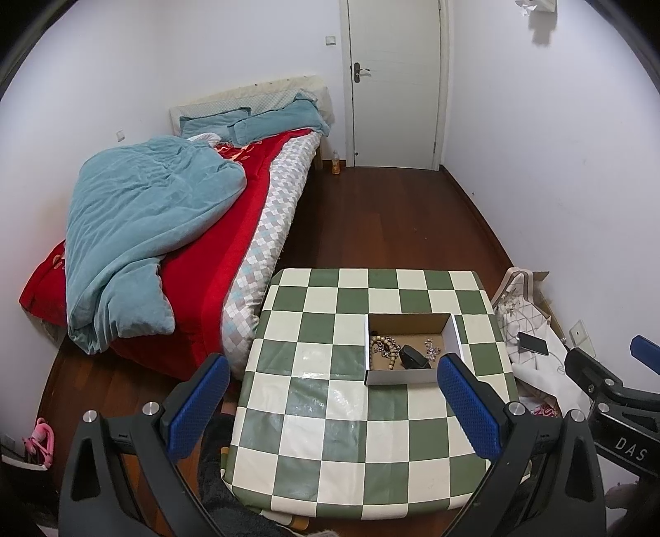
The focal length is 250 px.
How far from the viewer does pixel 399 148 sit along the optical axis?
2103 mm

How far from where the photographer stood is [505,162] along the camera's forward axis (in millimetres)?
1102

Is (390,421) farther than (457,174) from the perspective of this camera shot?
No

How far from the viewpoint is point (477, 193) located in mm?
1539

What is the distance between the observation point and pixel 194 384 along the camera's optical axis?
0.085m

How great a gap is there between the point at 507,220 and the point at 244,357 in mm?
1478

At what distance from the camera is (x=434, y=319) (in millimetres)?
479

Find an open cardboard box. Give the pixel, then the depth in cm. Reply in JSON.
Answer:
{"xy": [412, 376], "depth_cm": 41.2}

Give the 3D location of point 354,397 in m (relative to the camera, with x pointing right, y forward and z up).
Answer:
(0.041, 0.430, -0.215)

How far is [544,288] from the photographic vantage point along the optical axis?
33.22 inches

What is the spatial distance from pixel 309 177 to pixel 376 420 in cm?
211.2

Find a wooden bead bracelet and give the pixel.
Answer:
(381, 346)

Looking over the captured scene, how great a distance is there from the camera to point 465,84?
129.4 centimetres

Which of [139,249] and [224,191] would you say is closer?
[139,249]

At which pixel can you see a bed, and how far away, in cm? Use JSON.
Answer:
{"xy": [231, 231], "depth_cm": 74.0}

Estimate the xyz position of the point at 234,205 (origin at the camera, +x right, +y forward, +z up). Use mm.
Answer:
(-357, 852, 272)

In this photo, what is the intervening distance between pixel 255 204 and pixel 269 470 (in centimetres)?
81.7

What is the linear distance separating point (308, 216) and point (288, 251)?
0.381 meters

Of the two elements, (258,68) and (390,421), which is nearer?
(390,421)

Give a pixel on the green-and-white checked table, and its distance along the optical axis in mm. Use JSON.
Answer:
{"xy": [342, 417], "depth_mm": 403}

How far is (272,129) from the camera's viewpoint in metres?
1.621
